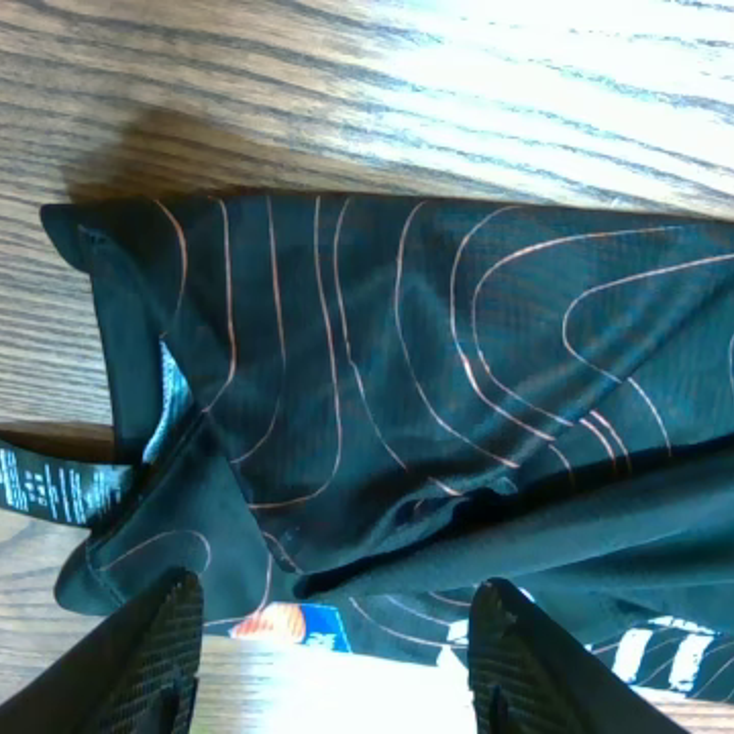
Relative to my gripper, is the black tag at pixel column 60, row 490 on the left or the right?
Left for the black tag at pixel column 60, row 490.
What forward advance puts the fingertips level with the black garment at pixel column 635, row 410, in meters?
The black garment at pixel column 635, row 410 is 0.082 m ahead.
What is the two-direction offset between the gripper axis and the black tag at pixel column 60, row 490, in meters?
Go 0.083 m to the left and 0.047 m down.
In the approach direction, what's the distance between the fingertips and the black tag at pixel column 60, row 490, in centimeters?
About 9.0 cm along the axis.
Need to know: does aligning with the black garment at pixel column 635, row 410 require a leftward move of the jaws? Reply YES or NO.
NO
